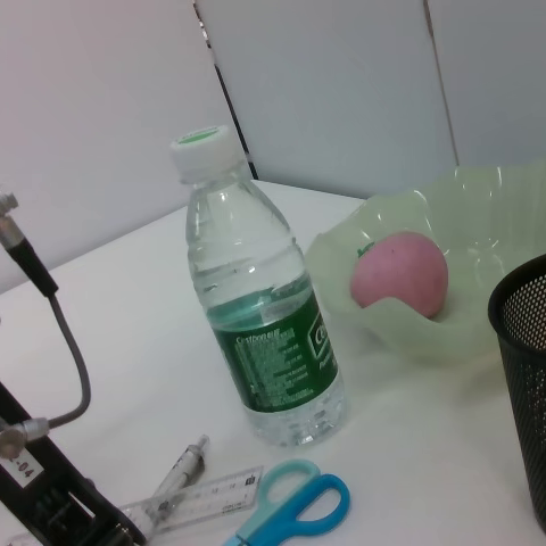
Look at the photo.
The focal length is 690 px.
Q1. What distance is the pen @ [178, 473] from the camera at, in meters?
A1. 0.381

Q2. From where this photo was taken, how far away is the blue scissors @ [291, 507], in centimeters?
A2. 34.1

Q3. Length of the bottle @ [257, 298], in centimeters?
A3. 17.8

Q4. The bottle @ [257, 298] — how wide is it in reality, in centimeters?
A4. 5.7

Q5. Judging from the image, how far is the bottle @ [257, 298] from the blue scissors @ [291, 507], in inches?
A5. 4.1

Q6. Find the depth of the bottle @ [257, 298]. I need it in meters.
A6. 0.348

